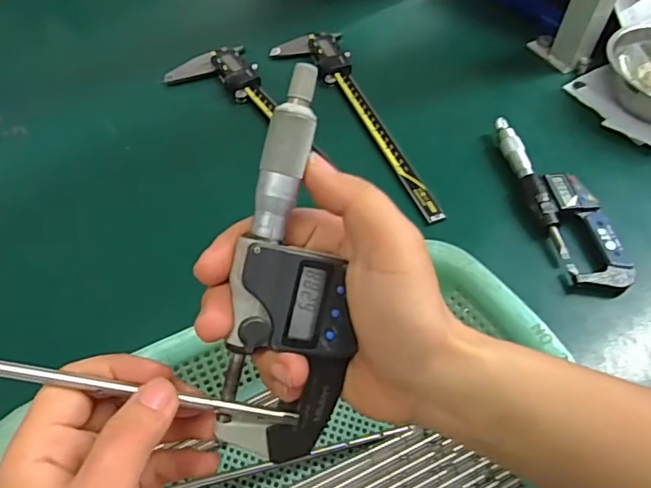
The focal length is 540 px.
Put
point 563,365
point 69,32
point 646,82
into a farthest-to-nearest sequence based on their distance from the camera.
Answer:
point 69,32
point 646,82
point 563,365

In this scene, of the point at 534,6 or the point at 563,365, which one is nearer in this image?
the point at 563,365

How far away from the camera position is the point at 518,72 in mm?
586

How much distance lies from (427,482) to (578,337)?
16.6cm

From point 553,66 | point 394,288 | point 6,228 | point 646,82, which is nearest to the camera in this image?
point 394,288

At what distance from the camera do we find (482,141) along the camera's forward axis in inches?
20.17

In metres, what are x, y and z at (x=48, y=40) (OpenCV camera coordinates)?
(-0.337, -0.248, 0.653)

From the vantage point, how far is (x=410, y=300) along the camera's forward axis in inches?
7.52

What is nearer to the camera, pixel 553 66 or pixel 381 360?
pixel 381 360

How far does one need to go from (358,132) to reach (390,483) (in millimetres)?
319

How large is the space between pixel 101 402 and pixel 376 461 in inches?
6.80

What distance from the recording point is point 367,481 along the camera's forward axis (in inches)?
12.34

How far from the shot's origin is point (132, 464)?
182mm

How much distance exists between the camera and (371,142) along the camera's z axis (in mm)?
501

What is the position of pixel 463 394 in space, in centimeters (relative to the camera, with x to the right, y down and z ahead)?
(5.2, 5.7, 20.1)

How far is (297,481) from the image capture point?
322 millimetres

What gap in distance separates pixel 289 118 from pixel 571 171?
1.165 feet

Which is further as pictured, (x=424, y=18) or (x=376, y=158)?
(x=424, y=18)

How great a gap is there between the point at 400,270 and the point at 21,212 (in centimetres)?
39.9

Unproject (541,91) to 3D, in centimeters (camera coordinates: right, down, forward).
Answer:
(22.6, -15.9, 55.9)

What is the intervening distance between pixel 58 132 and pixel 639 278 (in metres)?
0.523

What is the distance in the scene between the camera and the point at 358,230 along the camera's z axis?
0.667ft

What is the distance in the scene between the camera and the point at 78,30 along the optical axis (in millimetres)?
675
